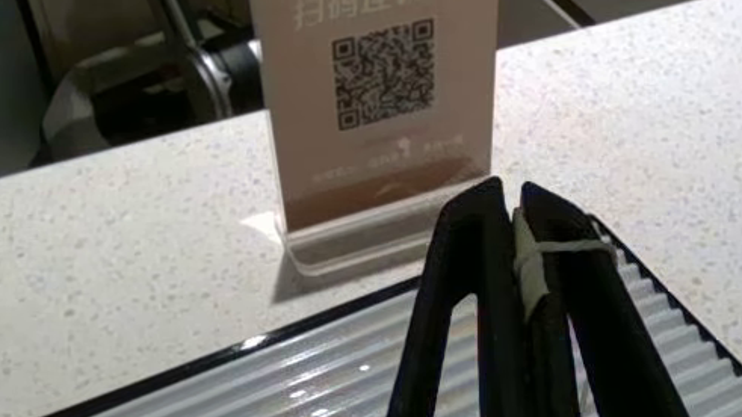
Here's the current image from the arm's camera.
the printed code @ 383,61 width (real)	1.7 inches
